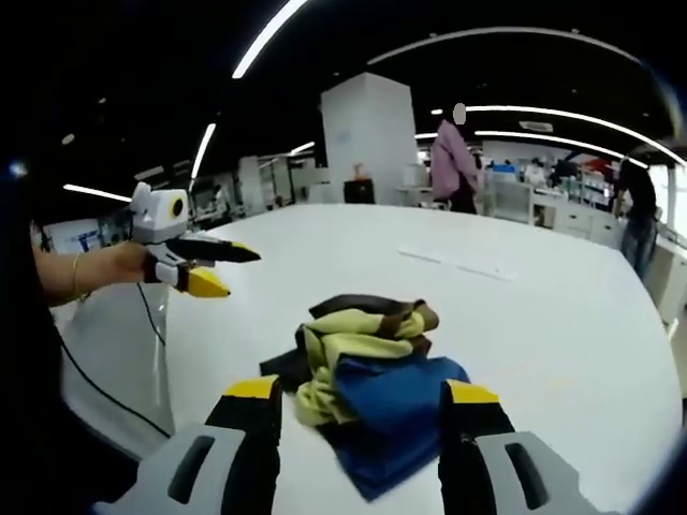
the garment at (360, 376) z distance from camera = 17 centimetres
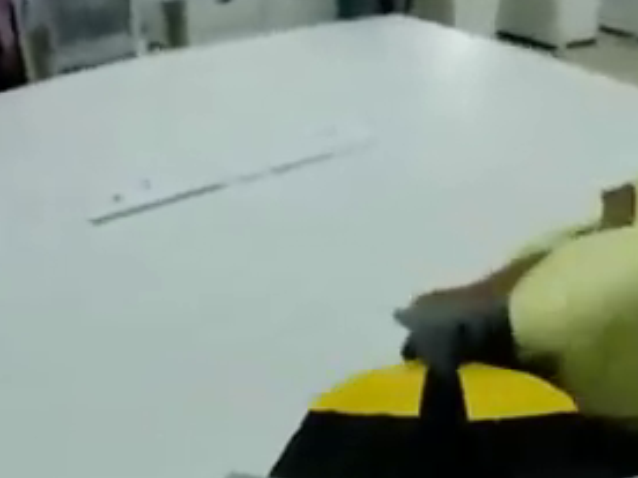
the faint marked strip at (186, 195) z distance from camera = 43 centimetres
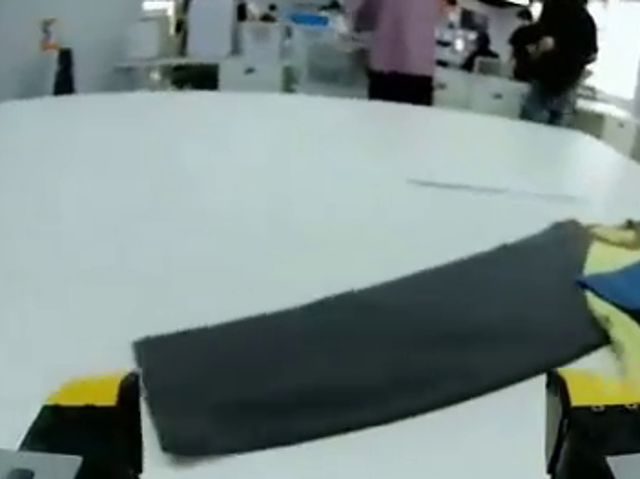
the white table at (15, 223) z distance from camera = 31 centimetres
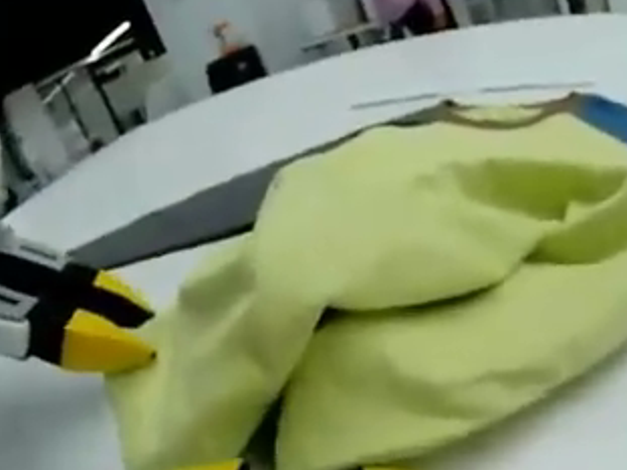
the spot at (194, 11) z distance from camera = 269 centimetres
